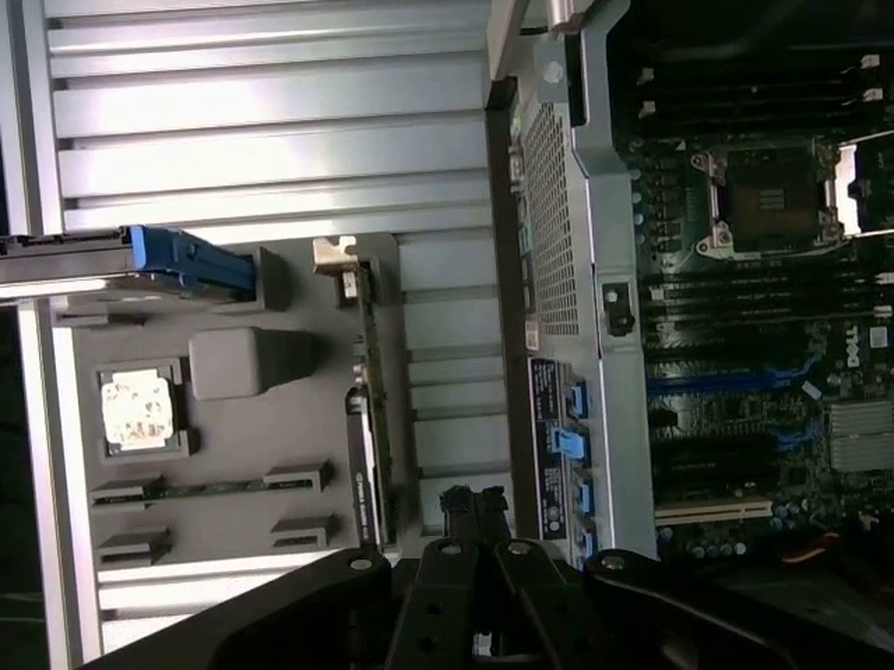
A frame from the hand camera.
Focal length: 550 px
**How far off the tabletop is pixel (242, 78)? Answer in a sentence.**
Relative to the tabletop, the height of pixel (242, 78) is 0 mm.

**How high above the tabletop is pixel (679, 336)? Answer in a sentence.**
Measured up from the tabletop, pixel (679, 336) is at 18 mm.

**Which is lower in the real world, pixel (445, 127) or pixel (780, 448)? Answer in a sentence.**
The one that's lower is pixel (445, 127).

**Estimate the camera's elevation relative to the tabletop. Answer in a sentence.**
The lens's height over the tabletop is 370 mm.

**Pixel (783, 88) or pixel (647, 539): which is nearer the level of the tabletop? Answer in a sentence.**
The one that's lower is pixel (783, 88).

